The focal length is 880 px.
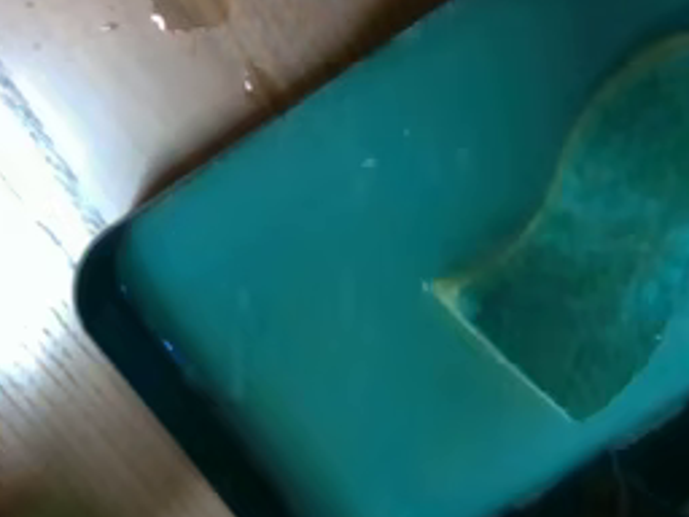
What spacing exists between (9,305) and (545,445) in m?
0.203

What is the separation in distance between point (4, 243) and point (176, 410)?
0.085 meters

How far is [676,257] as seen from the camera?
301mm

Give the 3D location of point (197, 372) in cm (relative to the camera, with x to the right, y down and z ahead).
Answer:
(-5.4, 4.1, 31.6)

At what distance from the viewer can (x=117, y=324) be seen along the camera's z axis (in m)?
0.288

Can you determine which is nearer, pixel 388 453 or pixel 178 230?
pixel 178 230

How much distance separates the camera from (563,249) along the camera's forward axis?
29.6 cm

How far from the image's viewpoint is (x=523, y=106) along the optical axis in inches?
11.85

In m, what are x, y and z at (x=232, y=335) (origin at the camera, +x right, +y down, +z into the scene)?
(-0.041, 0.027, 0.313)

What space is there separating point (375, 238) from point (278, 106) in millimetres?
57

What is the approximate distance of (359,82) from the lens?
0.291m

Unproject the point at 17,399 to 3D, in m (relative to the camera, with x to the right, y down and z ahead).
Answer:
(-0.123, 0.053, 0.318)

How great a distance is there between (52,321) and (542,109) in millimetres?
187

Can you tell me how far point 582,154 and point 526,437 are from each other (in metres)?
0.110

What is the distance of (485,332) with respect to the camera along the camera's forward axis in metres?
0.298

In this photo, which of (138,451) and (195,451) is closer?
(195,451)

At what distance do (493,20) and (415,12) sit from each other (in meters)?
0.025

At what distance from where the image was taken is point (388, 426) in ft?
1.084

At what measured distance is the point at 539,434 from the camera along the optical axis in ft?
1.111

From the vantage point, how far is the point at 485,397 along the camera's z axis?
332mm
